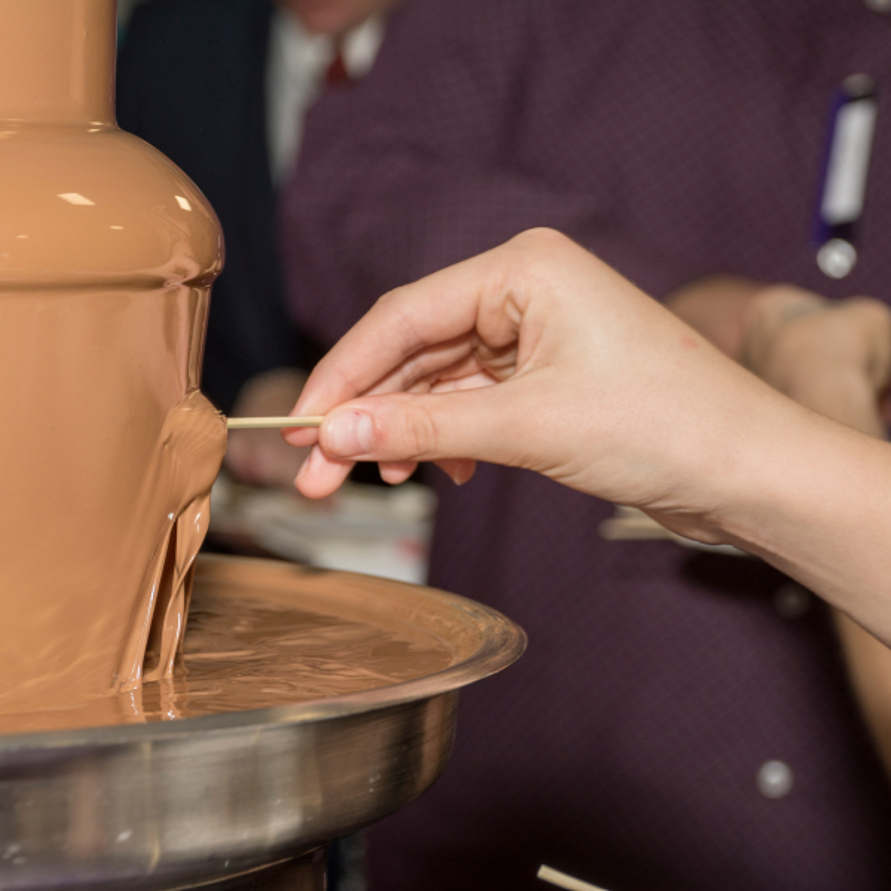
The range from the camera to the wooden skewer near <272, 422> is 53.5cm.
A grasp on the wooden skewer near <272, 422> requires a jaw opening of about 0.3cm.
